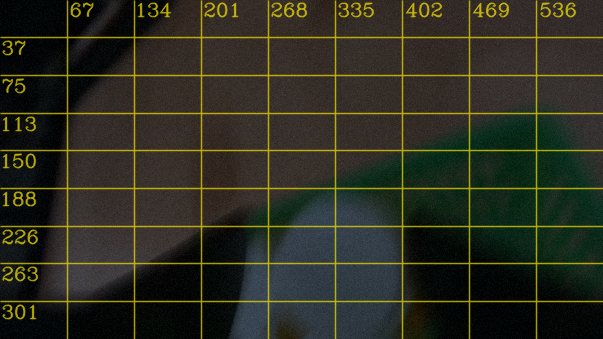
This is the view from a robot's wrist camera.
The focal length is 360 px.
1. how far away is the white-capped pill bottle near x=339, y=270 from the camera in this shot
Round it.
It's 11 centimetres away.
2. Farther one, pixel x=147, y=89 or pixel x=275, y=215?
Pixel x=147, y=89 is deeper.
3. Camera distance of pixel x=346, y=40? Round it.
Close to 24 centimetres.
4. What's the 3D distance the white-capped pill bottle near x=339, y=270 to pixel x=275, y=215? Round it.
Somewhere around 5 centimetres.
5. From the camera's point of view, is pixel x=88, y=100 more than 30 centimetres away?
yep
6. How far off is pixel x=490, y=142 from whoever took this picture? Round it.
About 12 centimetres.
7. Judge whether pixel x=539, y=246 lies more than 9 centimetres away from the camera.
yep
